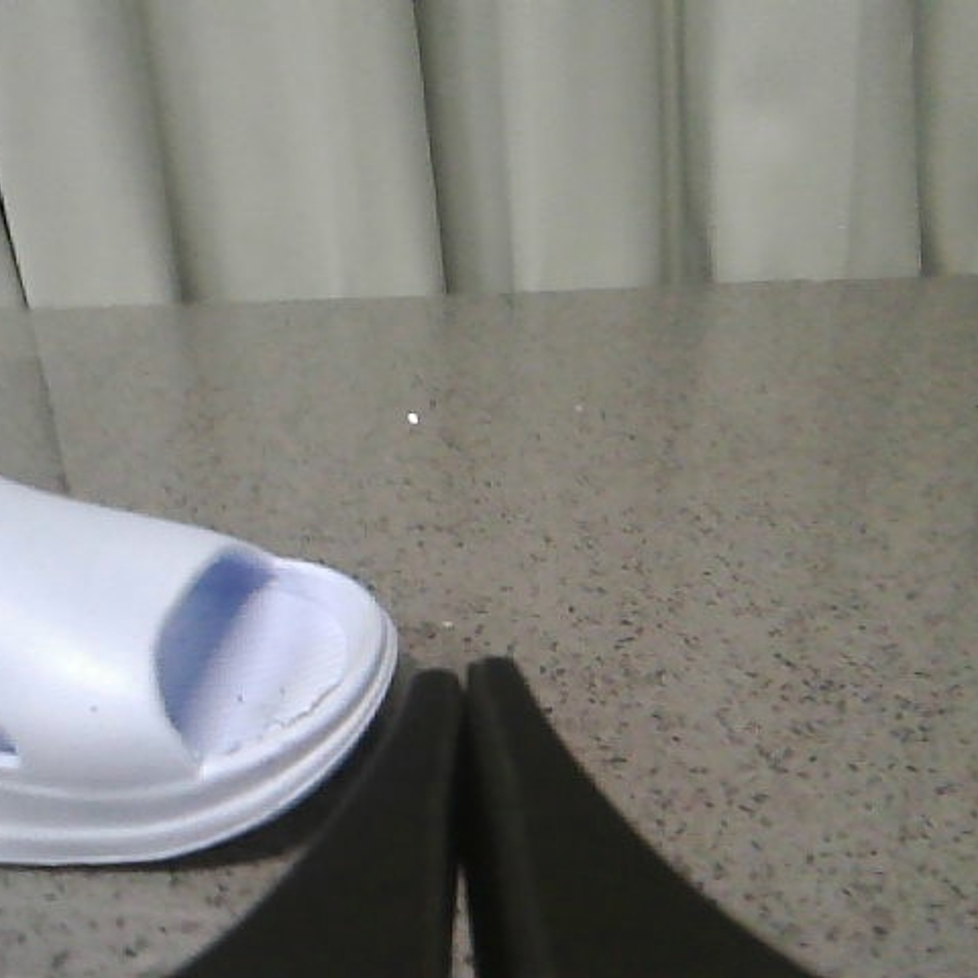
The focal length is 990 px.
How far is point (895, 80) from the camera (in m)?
0.55
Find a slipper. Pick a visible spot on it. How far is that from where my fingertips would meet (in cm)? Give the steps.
Where the fingertips would meet: at (472, 739), depth ≈ 11.7 cm
Slipper: at (53, 681), depth ≈ 20.8 cm
Forward = object depth - fingertip depth = 20.8 - 11.7 = 9.1 cm
Right of the fingertips ≈ -8.6 cm
Down from the fingertips ≈ 1.2 cm
Straight-line distance = √(forward² + right² + down²) = √(9.1² + (-8.6)² + 1.2²) = 12.6 cm
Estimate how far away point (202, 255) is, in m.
0.63
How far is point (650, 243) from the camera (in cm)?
59.8
